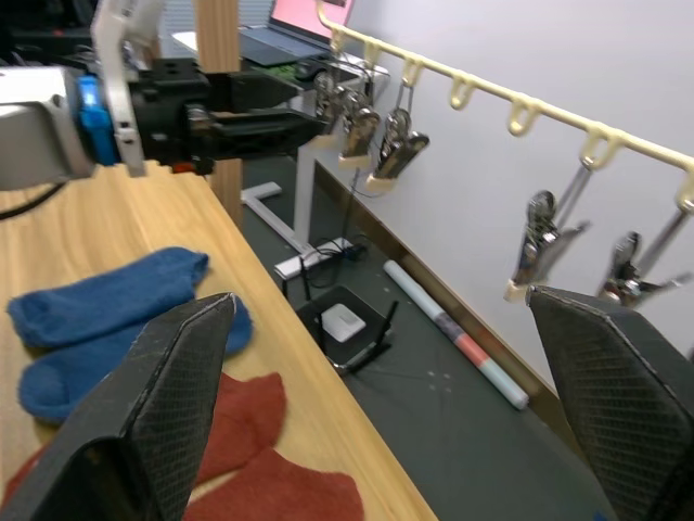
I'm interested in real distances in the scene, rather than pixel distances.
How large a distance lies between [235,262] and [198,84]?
0.244 m

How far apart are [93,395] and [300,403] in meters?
0.300

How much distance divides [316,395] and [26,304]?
10.37 inches

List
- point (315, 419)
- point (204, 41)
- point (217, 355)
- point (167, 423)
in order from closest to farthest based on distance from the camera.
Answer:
point (167, 423), point (217, 355), point (315, 419), point (204, 41)

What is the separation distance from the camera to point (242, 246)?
49.5 cm

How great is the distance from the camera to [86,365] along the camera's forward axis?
0.330 meters

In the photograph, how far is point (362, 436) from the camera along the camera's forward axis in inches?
13.02

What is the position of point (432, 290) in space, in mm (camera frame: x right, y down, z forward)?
(272, 105, 1351)

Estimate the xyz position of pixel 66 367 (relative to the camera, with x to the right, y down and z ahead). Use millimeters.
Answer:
(-216, 85, 326)

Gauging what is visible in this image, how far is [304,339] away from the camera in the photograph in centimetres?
40.1

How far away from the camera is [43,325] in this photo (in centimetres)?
35.3

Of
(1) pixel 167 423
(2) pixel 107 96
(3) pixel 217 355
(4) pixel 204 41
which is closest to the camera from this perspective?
(1) pixel 167 423

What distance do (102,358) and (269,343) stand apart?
0.444ft

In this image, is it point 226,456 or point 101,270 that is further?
point 101,270

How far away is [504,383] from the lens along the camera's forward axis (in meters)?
1.104

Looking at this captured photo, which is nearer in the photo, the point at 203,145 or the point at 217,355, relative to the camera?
the point at 217,355

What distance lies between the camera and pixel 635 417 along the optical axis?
0.067 meters

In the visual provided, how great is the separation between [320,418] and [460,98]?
0.836ft

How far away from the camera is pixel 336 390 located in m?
0.362

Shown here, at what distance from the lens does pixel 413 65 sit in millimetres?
247

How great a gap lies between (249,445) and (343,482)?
0.074 metres

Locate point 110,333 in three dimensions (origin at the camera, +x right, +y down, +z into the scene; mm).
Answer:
(-206, 67, 368)
